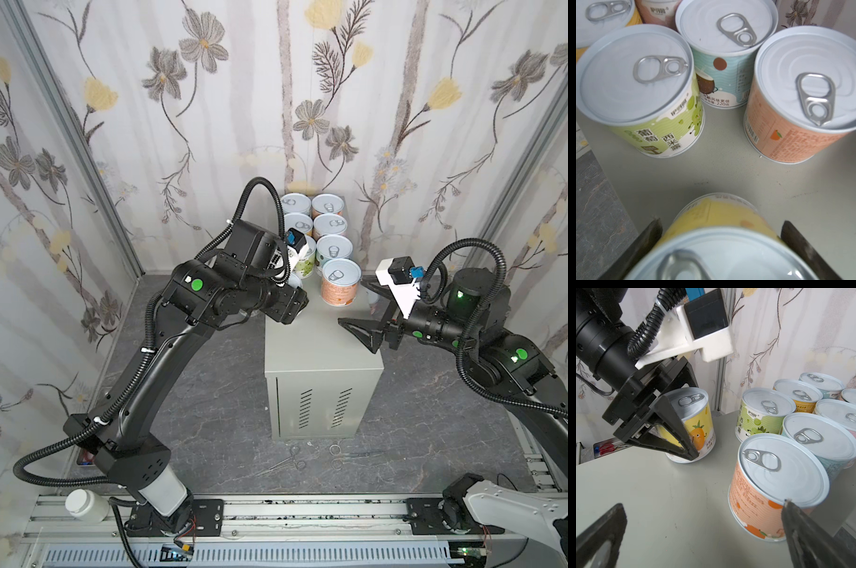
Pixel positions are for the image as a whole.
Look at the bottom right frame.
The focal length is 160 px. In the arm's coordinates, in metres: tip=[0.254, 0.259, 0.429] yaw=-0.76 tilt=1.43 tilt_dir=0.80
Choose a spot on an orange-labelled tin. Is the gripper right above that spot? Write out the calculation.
Orange-labelled tin: at (771, 482)
Going straight down, the gripper lands at: (697, 559)
Gap right in the picture ≈ 0.059 m
Gap up in the picture ≈ 0.031 m
Picture right, in the arm's axes = (cos(yaw), sin(yaw)) = (cos(-0.76), sin(-0.76)) = (0.725, -0.689)
Picture up, in the arm's axes = (-sin(yaw), cos(yaw)) = (0.689, 0.725)
Move = gap right × picture right + gap up × picture up = 0.059 × (0.725, -0.689) + 0.031 × (0.689, 0.725) = (0.064, -0.018) m
Goal = tip + move = (0.254, 0.259) + (0.064, -0.018) = (0.318, 0.241) m
Distance to move = √(0.064² + (-0.018)²) = 0.066 m
Lined up (within 0.02 m)? 0.066 ≥ 0.02, so no
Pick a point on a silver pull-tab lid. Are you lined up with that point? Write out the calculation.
Silver pull-tab lid: at (685, 407)
Going straight down, the gripper lands at: (697, 559)
Gap right in the picture ≈ -0.019 m
Gap up in the picture ≈ 0.117 m
Picture right, in the arm's axes = (cos(yaw), sin(yaw)) = (cos(-0.76), sin(-0.76)) = (0.725, -0.689)
Picture up, in the arm's axes = (-sin(yaw), cos(yaw)) = (0.689, 0.725)
Move = gap right × picture right + gap up × picture up = -0.019 × (0.725, -0.689) + 0.117 × (0.689, 0.725) = (0.067, 0.098) m
Goal = tip + move = (0.254, 0.259) + (0.067, 0.098) = (0.321, 0.357) m
Distance to move = √(0.067² + 0.098²) = 0.119 m
Lined up (within 0.02 m)? 0.119 ≥ 0.02, so no
